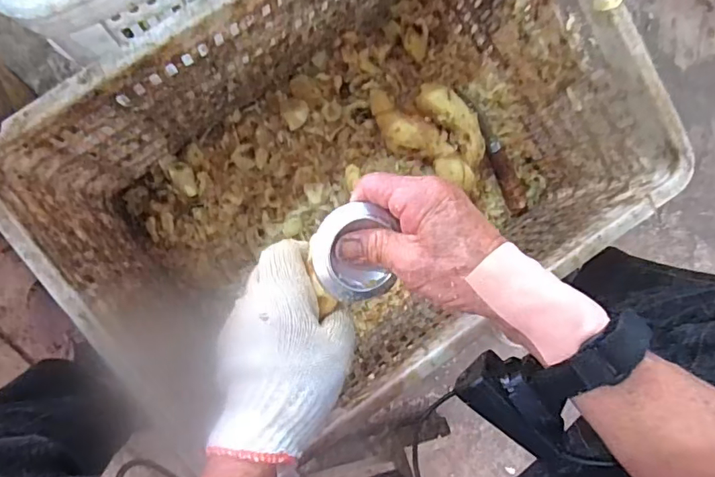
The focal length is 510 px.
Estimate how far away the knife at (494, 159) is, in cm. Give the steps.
Opposite edges: (464, 91), (519, 216)
Real size parallel to the image plane ≈ 17.4 cm
Size in pixels = √((519 − 464)² + (216 − 91)²) = 137 px
Distance from the camera = focal length × real size / size in pixels = 510 × 17.4 / 137 = 64.8 cm
